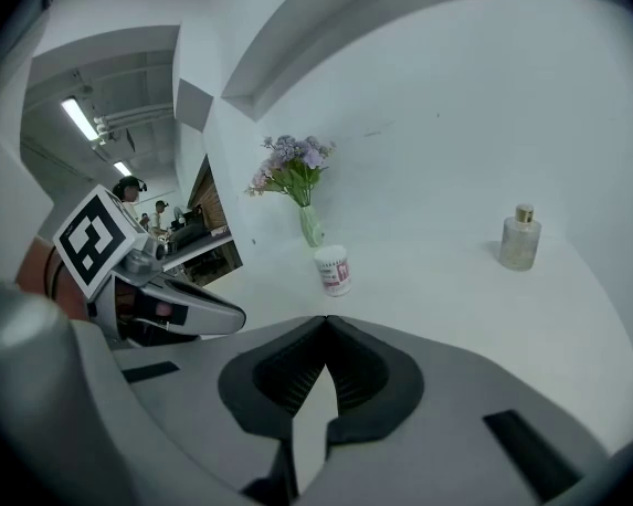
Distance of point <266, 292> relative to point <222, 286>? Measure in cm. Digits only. 16.4
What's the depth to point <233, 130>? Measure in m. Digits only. 0.627
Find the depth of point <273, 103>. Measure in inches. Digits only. 21.5
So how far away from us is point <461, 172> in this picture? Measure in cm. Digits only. 26.9
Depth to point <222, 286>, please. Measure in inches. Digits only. 17.0
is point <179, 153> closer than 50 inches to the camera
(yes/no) No
